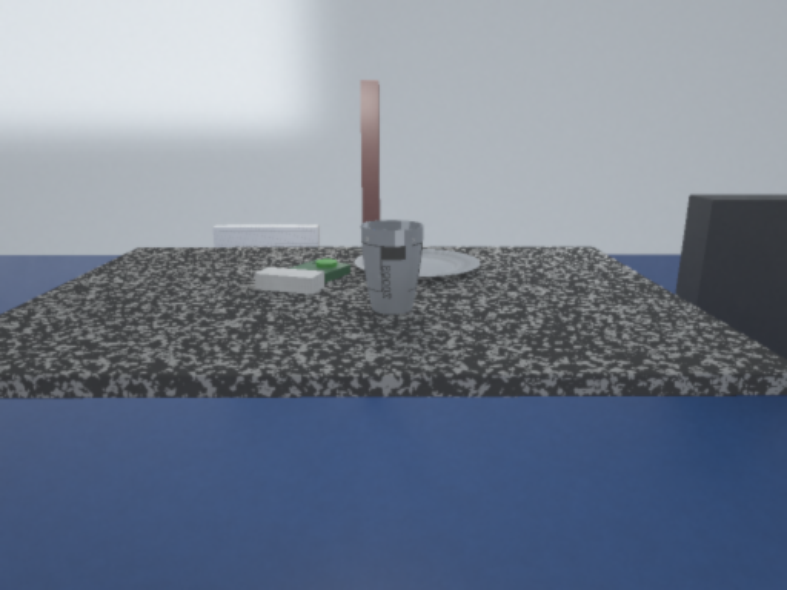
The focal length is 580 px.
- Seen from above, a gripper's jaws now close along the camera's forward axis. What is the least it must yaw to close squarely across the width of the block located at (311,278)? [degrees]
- 17 deg
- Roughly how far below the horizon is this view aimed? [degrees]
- 16 deg
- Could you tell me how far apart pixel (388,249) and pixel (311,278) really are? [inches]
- 7.8 inches
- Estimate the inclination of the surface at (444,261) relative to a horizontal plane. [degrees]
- 5 deg
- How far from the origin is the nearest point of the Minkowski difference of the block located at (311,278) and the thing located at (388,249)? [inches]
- 4.6 inches
